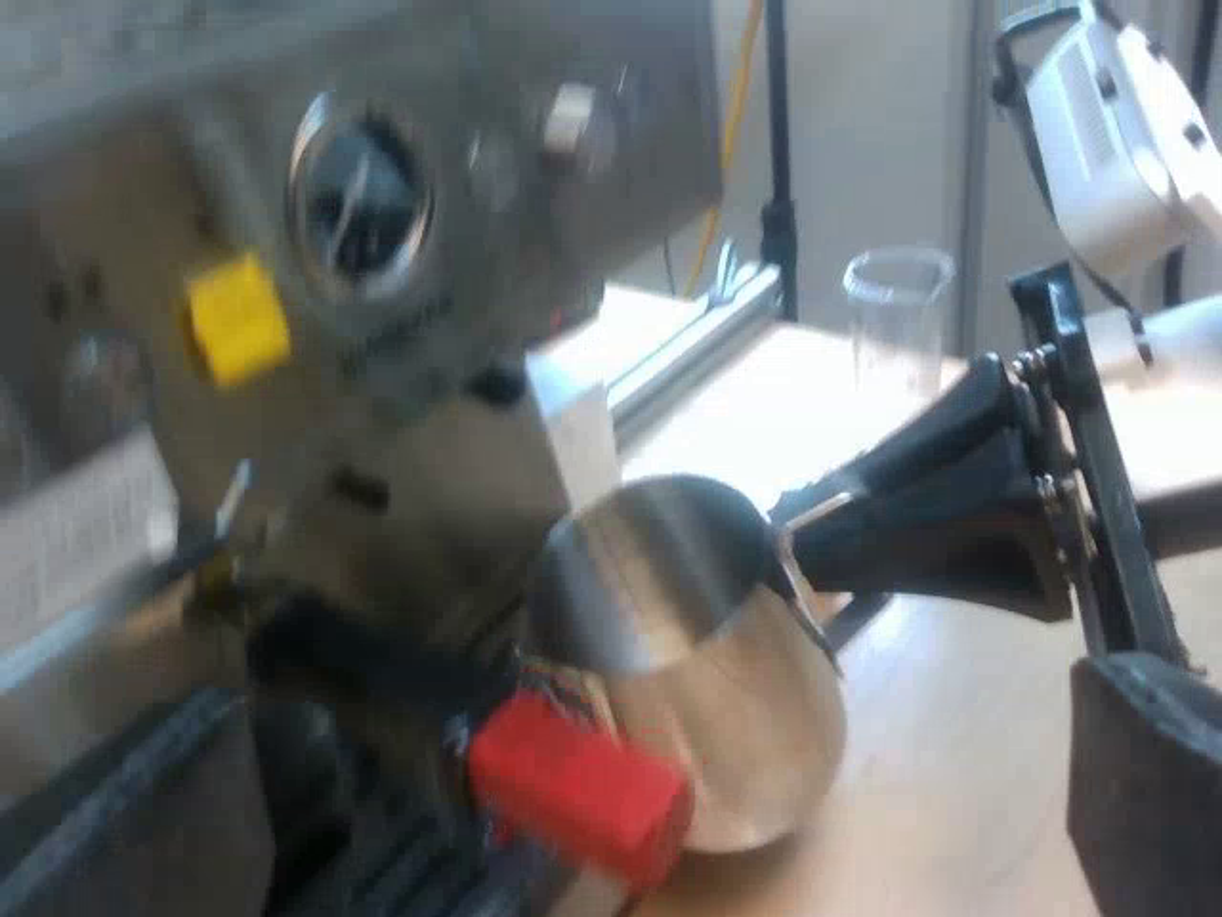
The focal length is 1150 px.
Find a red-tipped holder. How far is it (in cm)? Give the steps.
Location: (608, 803)
Opposite edges: (477, 737), (680, 842)
Size in the image = sqrt((680 - 477)**2 + (842 - 737)**2) = 229 px
Physical size ~ 4.8 cm
Distance = focal length * physical size / size in the image = 1150 * 4.8 / 229 = 24.1 cm
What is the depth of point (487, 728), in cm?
24.8
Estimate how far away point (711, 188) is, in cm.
38.0
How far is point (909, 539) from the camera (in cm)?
31.9
